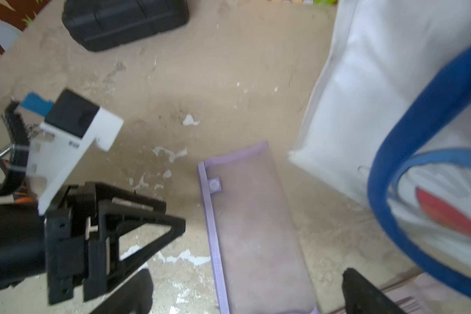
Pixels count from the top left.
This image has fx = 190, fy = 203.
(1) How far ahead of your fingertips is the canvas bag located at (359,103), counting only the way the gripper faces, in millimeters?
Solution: 90mm along the approach axis.
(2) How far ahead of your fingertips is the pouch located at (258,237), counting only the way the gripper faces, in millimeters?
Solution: 135mm along the approach axis.
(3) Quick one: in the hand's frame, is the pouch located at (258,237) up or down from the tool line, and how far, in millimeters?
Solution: The TCP, moving up or down in the gripper's frame to center on the pouch located at (258,237), needs to go 106mm down.
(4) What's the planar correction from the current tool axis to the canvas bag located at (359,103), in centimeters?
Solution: Aligning the claw with the canvas bag located at (359,103) in the gripper frame takes 8.5cm right and 6.5cm up.
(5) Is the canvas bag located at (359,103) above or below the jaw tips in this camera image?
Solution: In the camera image, the canvas bag located at (359,103) is above the jaw tips.
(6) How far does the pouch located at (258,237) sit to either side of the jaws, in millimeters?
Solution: 15mm right to line up with the pouch located at (258,237).
